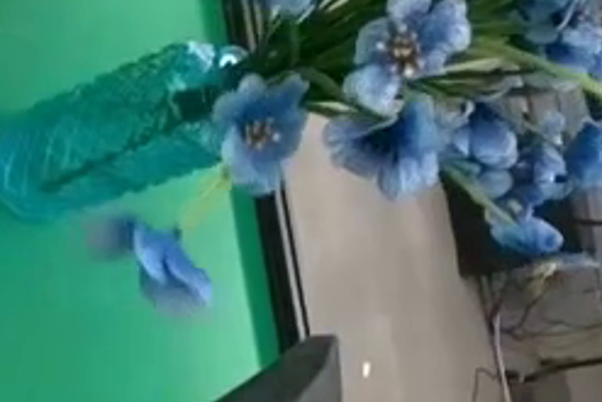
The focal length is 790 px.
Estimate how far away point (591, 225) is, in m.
2.957
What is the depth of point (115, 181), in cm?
37.1
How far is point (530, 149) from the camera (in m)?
0.259
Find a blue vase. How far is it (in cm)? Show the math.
Pixel: (115, 137)
Edge pixels: (98, 76), (146, 186)
Span in the image = √((146 − 98)² + (186 − 76)²) = 120 px
Actual span ≈ 5.4 cm
Depth = focal length × actual span / span in the image = 790 × 5.4 / 120 = 35.5 cm
